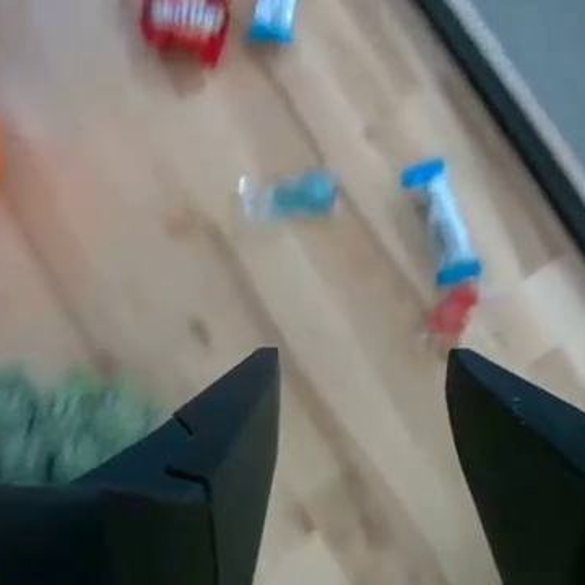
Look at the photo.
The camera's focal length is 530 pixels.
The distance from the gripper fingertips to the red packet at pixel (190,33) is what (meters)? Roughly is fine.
Approximately 0.36 metres.
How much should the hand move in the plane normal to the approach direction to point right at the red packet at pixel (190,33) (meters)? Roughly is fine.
Left by 0.11 metres; up by 0.10 metres.
